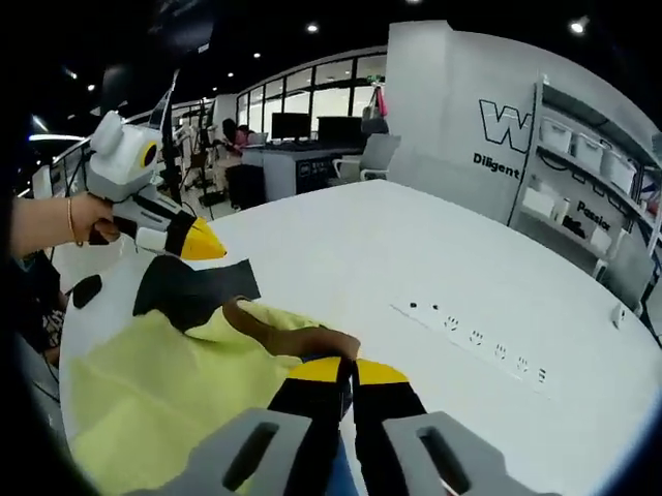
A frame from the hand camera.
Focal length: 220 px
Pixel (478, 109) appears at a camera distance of 5 feet.
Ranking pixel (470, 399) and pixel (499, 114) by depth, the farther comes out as pixel (499, 114).
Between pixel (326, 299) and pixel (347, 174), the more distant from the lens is pixel (347, 174).
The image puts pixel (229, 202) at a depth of 9 feet.
